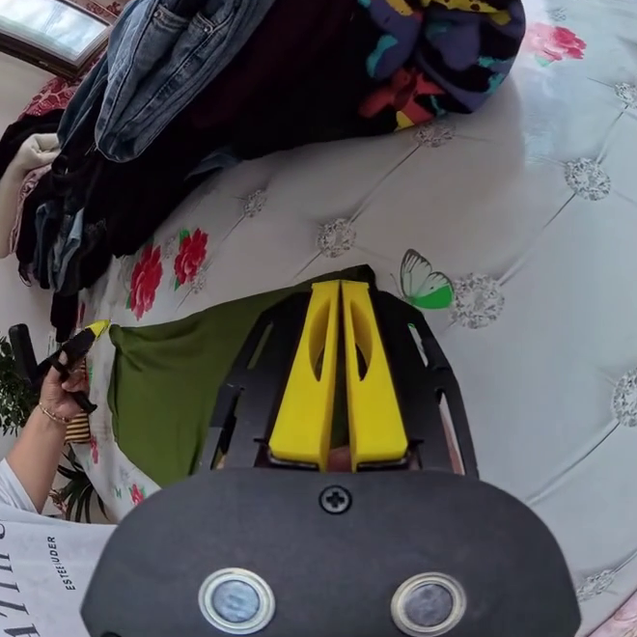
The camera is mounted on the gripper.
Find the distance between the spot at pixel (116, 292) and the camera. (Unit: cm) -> That's 52.5 cm.
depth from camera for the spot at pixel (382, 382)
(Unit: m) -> Depth: 0.077 m.
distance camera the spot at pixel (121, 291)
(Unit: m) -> About 0.504 m.
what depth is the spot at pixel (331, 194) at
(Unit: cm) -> 21.8 cm from the camera.
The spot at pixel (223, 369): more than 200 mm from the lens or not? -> Yes.
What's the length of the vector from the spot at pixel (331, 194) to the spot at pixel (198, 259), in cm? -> Just about 20.1 cm.
